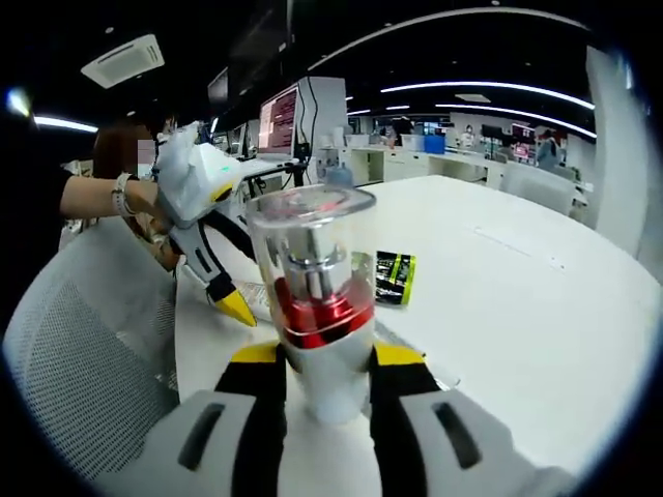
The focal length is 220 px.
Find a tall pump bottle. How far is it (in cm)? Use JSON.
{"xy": [316, 311], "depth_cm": 6.9}
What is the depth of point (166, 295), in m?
0.275
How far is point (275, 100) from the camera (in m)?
0.619
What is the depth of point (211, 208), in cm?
19.3
